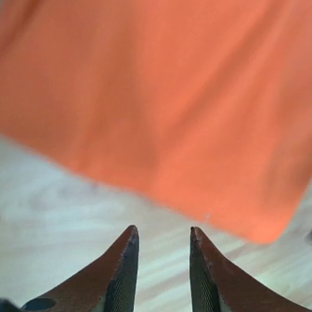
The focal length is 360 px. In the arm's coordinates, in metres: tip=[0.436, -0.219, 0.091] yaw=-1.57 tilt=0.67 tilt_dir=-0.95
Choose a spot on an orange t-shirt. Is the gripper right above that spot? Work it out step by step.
Orange t-shirt: pixel (178, 92)
Going straight down, the gripper lands at: (107, 184)
Offset right in the picture ≈ 0.041 m
Offset up in the picture ≈ 0.043 m
Picture right, in the arm's axes = (cos(yaw), sin(yaw)) = (cos(-1.57), sin(-1.57)) = (0.001, -1.000)
Picture up, in the arm's axes = (-sin(yaw), cos(yaw)) = (1.000, 0.001)
Move = offset right · picture right + offset up · picture up = 0.041 · (0.001, -1.000) + 0.043 · (1.000, 0.001) = (0.043, -0.041) m
Target = tip + move = (0.436, -0.219) + (0.043, -0.041) = (0.479, -0.260) m
Distance to move = √(0.043² + (-0.041)²) = 0.059 m
Lined up (within 0.02 m)? 0.059 ≥ 0.02, so no
